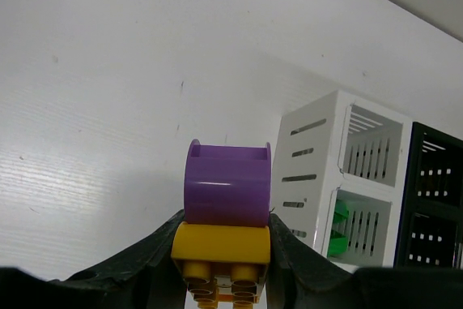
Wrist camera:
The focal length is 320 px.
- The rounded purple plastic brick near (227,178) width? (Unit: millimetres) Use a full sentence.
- The true width of the rounded purple plastic brick near (227,178) is 31 mm.
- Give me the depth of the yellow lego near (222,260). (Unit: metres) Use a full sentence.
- The yellow lego near (222,260) is at a depth of 0.108 m.
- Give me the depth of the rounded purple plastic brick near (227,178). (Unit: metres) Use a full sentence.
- The rounded purple plastic brick near (227,178) lies at roughly 0.115 m from the camera.
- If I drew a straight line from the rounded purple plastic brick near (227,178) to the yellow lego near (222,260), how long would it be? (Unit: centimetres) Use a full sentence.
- The Euclidean distance from the rounded purple plastic brick near (227,178) to the yellow lego near (222,260) measures 2.9 cm.
